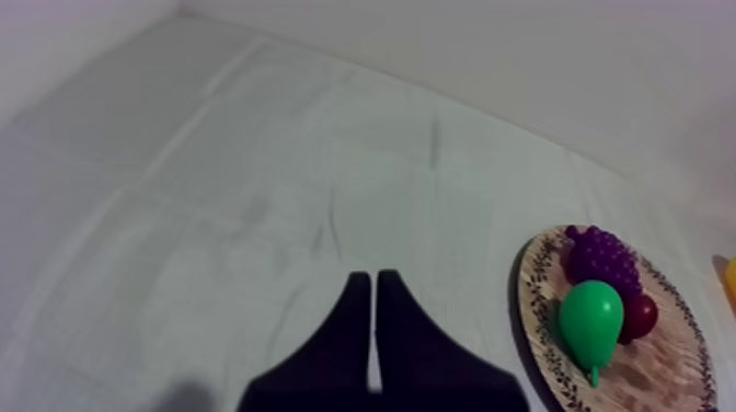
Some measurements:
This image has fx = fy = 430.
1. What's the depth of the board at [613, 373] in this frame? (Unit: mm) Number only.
320
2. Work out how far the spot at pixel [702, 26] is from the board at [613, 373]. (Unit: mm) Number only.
553
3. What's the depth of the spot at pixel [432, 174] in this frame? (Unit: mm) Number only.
490
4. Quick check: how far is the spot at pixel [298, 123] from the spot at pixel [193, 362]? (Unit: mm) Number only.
311
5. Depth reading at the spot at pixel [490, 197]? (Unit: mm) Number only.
489
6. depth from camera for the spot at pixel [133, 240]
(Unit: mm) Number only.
321
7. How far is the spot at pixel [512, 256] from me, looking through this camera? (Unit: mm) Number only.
421
